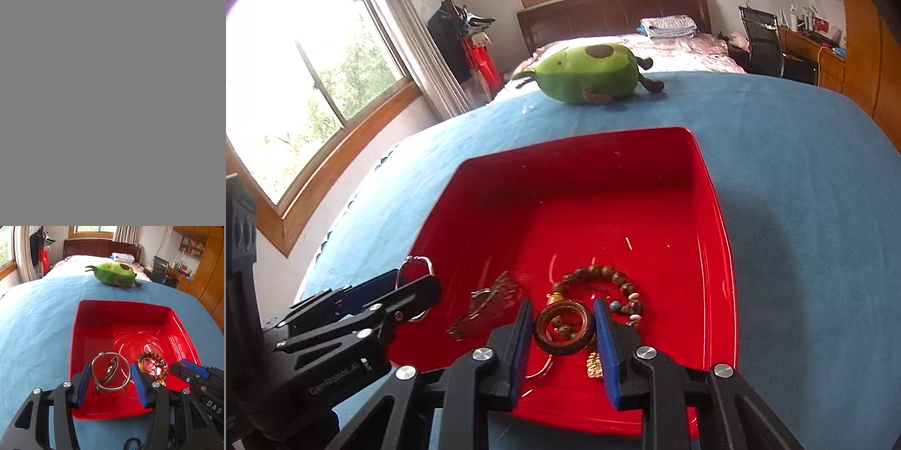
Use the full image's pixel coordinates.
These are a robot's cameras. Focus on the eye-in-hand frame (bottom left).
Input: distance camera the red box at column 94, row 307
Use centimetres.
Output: about 23.9 cm
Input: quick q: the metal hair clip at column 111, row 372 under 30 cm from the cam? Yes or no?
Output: yes
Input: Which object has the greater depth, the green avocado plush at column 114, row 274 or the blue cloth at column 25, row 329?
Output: the green avocado plush
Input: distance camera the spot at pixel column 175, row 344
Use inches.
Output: about 9.8 in
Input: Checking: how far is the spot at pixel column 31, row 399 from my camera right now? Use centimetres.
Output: about 5.0 cm
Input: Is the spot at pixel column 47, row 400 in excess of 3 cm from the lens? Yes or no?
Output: yes
